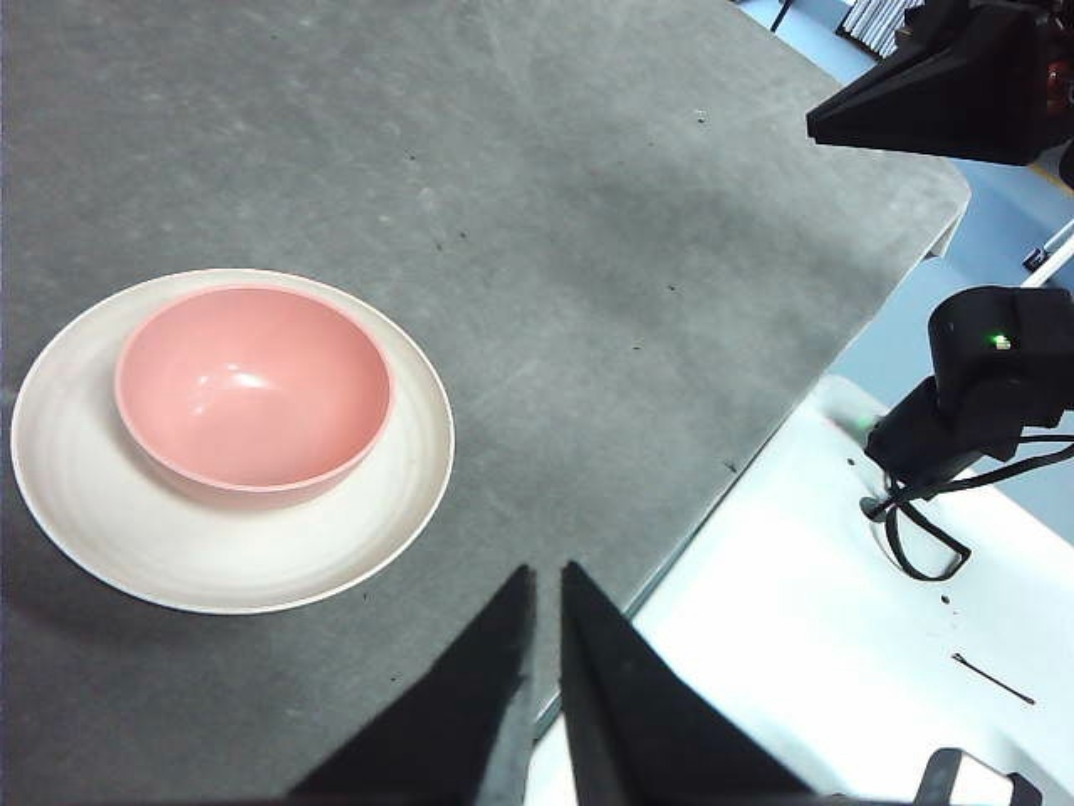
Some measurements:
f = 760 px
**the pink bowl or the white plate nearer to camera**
white plate

